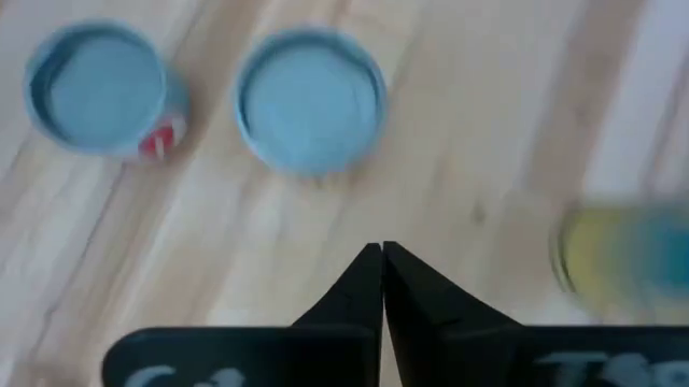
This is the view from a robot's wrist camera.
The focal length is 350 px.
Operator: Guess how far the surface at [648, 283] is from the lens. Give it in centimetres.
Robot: 20.7 cm.
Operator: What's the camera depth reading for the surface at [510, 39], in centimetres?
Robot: 21.0 cm.
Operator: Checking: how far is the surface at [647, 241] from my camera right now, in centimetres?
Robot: 20.8 cm.
